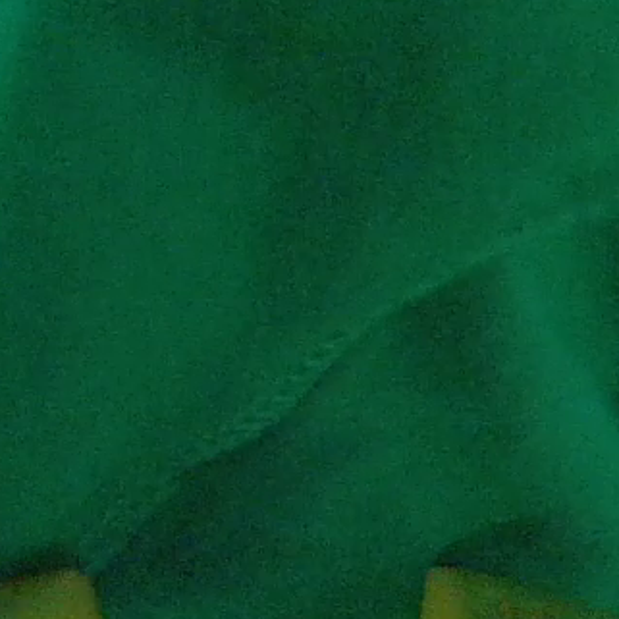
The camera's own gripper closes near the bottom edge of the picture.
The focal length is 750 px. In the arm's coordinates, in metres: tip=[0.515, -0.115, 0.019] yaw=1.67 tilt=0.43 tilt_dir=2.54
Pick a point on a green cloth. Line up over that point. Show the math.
Green cloth: at (247, 242)
Going straight down, the gripper lands at: (243, 604)
Error right in the image ~ -0.002 m
Error up in the image ~ 0.044 m
Image right, in the arm's axes = (cos(yaw), sin(yaw)) = (cos(1.67), sin(1.67)) = (-0.099, 0.995)
Image up, in the arm's axes = (-sin(yaw), cos(yaw)) = (-0.995, -0.099)
Move = error right * image right + error up * image up = -0.002 * (-0.099, 0.995) + 0.044 * (-0.995, -0.099) = (-0.044, -0.006) m
Target = tip + move = (0.515, -0.115) + (-0.044, -0.006) = (0.471, -0.121) m
Distance to move = sqrt((-0.044)**2 + (-0.006)**2) = 0.044 m
Lined up before the move (within 0.02 m)? 0.044 >= 0.02, so no
